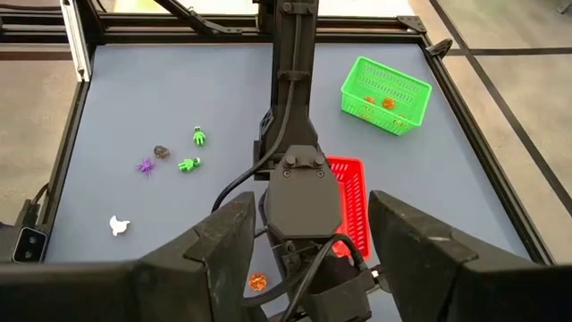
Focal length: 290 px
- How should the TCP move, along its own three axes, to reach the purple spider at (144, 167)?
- Left 0.234 m, down 0.118 m, forward 0.336 m
